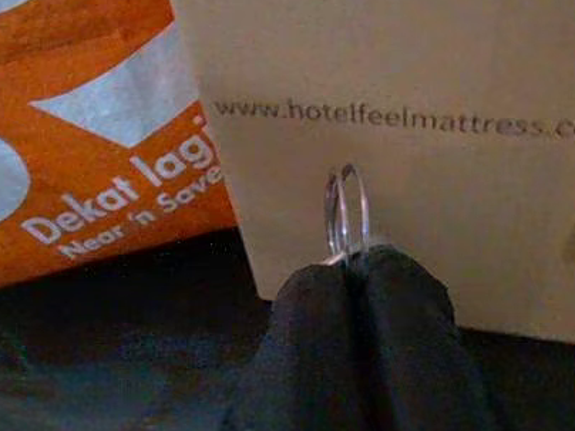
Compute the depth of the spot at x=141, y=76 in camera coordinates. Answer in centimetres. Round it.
21 centimetres
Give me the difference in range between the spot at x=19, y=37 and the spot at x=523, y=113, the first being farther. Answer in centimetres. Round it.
3 centimetres
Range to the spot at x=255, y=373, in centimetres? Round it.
7 centimetres
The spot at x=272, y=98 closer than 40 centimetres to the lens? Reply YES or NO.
YES
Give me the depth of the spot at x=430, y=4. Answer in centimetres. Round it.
14 centimetres
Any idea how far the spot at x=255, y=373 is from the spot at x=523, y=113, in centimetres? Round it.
12 centimetres
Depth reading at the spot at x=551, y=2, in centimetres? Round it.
14 centimetres
